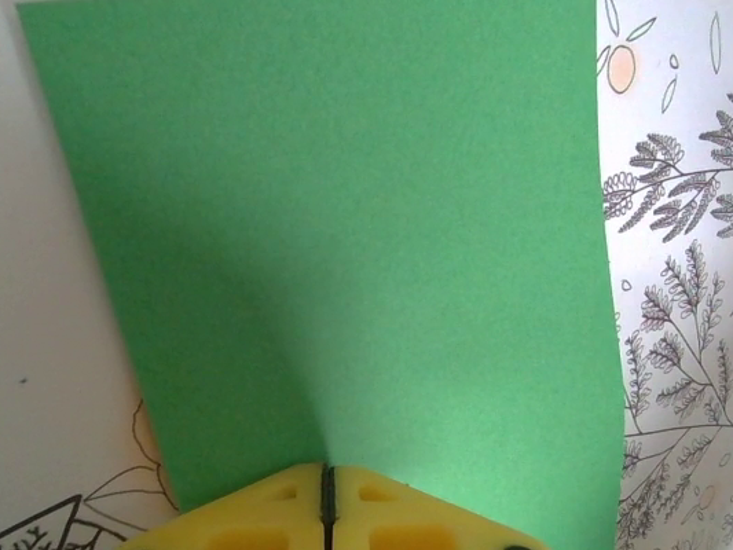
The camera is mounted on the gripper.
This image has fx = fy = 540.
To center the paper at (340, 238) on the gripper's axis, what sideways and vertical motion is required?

You'd move 2mm to the right and 43mm up.

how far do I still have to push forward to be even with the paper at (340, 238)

Close to 11mm.

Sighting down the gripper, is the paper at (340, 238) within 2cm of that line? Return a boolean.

False

